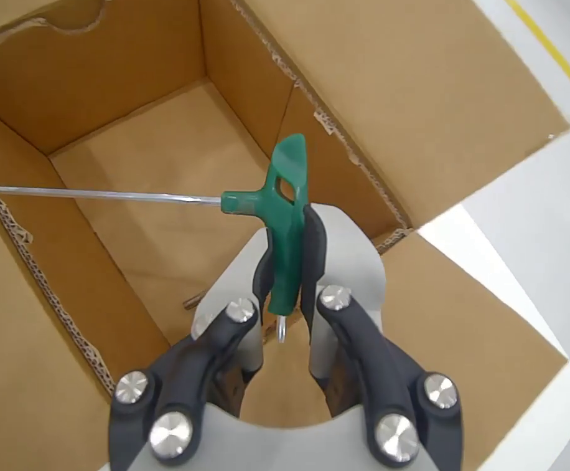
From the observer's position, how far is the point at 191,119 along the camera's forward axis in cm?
37.5

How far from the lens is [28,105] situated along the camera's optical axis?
0.875 ft

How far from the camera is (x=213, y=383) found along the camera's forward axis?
70 mm

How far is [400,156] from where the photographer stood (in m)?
0.220

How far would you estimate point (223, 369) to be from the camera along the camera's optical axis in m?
0.075

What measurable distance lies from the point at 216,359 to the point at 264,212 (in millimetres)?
67

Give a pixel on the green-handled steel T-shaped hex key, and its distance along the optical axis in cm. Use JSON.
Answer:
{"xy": [236, 202], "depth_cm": 12.9}

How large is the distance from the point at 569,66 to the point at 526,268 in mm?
1404

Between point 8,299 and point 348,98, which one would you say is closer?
point 8,299

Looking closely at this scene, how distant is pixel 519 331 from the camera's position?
0.567 ft

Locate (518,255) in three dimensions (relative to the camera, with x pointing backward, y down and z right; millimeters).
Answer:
(-1177, 84, 973)

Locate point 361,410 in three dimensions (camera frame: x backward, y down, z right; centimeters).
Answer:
(-6.1, 3.7, 1.6)

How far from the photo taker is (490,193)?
4.018 ft

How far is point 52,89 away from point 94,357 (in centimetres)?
25.1

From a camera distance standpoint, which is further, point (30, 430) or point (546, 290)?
point (546, 290)

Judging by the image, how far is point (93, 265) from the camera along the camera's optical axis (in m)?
0.272

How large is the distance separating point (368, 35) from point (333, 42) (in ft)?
0.088

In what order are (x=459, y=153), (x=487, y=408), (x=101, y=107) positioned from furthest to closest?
1. (x=101, y=107)
2. (x=459, y=153)
3. (x=487, y=408)
